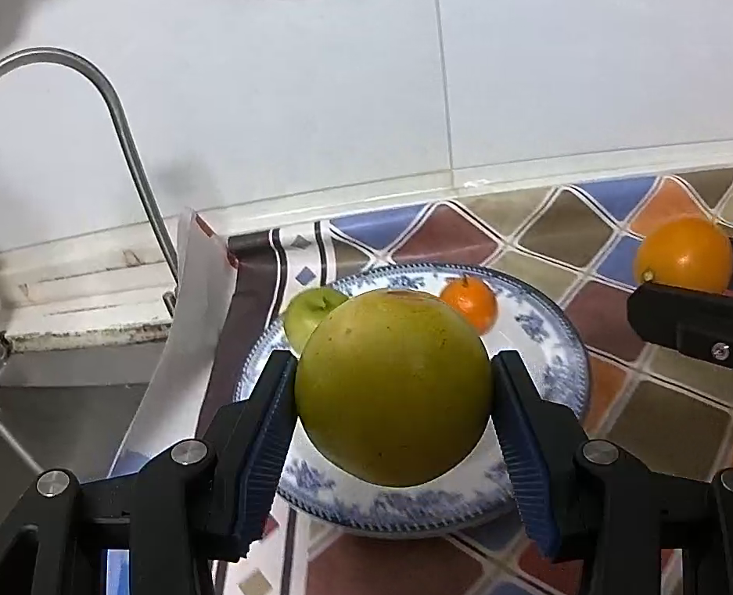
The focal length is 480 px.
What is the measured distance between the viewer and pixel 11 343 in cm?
40.9

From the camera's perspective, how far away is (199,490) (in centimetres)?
7.3

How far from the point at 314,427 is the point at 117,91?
0.359 meters

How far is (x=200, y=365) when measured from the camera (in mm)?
331

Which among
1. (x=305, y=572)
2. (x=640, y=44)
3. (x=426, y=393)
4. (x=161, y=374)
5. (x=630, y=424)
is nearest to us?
(x=426, y=393)

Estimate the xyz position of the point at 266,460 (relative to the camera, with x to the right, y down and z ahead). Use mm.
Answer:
(-19, 32, 88)

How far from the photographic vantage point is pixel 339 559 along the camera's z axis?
8.48 inches

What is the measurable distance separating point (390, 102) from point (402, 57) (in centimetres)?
3.8

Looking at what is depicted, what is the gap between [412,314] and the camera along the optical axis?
10.3 cm

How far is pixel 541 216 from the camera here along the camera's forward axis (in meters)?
0.386

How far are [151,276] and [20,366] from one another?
0.573 ft

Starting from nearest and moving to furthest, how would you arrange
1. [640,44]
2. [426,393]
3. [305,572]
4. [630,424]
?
[426,393]
[305,572]
[630,424]
[640,44]

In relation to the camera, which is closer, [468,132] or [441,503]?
[441,503]

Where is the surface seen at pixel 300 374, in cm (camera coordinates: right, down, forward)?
(-1.5, 1.8, 11.0)

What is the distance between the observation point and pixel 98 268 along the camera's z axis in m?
0.425

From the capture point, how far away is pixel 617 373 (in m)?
0.273

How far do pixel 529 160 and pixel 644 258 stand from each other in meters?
0.289

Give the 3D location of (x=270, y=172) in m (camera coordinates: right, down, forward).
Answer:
(-0.082, -0.104, 0.390)

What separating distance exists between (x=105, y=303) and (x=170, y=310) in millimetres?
166

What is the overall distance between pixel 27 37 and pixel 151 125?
0.492 feet

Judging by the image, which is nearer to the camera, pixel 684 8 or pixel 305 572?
pixel 305 572

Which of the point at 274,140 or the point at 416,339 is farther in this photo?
the point at 274,140

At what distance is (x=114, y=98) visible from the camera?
25.1 centimetres
